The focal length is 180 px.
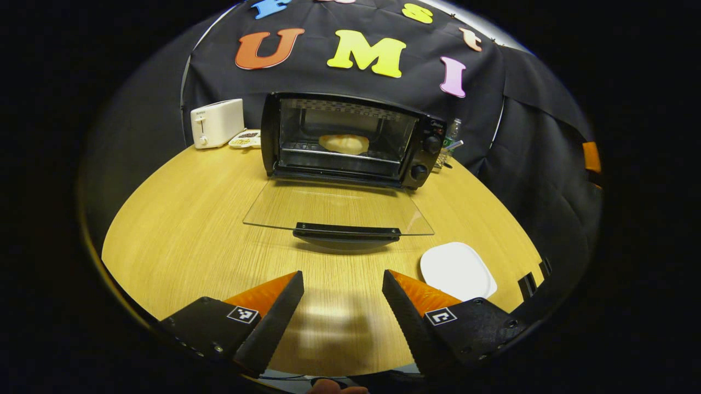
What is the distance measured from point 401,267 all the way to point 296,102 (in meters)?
0.324

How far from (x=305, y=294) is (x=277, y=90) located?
767 millimetres

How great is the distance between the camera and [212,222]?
0.658 feet

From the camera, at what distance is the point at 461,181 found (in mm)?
473

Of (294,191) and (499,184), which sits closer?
(294,191)

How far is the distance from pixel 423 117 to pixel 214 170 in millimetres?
444

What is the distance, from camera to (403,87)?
0.596m

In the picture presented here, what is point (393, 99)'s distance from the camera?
0.633 metres

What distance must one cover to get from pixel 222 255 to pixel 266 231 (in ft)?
0.246

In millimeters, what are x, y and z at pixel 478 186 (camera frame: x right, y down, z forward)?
(443, -56, 482)

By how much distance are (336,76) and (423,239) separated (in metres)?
0.732

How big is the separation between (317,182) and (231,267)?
0.221 metres

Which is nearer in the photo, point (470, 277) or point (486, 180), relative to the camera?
point (470, 277)

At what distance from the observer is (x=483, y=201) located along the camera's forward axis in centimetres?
40.8

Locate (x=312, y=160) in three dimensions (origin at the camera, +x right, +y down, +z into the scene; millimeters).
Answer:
(-67, -85, 311)

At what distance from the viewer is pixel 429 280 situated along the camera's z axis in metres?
0.191

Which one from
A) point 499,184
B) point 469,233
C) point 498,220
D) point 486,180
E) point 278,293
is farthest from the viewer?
point 486,180

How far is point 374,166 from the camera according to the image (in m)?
0.327

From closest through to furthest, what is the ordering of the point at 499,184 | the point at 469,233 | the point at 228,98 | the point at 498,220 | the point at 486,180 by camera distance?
1. the point at 469,233
2. the point at 498,220
3. the point at 228,98
4. the point at 499,184
5. the point at 486,180

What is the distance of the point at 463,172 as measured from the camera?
0.553 m

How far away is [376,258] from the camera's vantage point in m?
0.218

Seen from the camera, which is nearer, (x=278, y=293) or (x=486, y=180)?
(x=278, y=293)

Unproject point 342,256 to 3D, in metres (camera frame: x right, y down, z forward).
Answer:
(-0.010, 0.080, 0.212)
